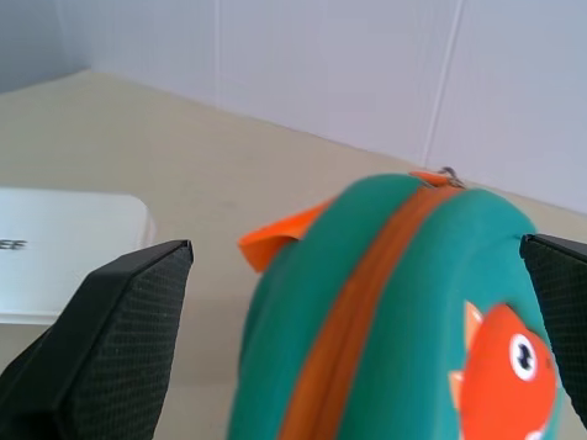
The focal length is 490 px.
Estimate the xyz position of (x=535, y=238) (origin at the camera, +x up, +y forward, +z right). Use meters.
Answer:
(-0.004, 0.097, 0.050)

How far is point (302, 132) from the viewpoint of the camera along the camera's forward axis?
0.633 meters

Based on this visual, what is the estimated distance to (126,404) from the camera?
74 millimetres

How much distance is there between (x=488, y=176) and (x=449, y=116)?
0.272 feet

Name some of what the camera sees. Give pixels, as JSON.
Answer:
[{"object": "backpack", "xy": [402, 286]}]

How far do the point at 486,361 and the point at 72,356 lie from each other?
0.368 feet

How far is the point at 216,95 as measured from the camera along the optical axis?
2.201 feet

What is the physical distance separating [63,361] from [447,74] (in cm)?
51.7

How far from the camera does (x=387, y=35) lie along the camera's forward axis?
519 millimetres

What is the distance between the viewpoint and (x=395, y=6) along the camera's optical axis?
0.499m

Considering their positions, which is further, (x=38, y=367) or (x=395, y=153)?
(x=395, y=153)

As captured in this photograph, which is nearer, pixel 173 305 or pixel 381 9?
pixel 173 305

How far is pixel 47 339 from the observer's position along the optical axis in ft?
0.219

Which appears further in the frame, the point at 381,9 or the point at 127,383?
the point at 381,9

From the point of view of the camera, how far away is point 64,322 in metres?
0.069

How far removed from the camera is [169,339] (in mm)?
94

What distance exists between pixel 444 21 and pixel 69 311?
1.650 feet

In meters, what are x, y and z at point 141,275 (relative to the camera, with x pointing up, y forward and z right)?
(-0.009, 0.079, -0.024)
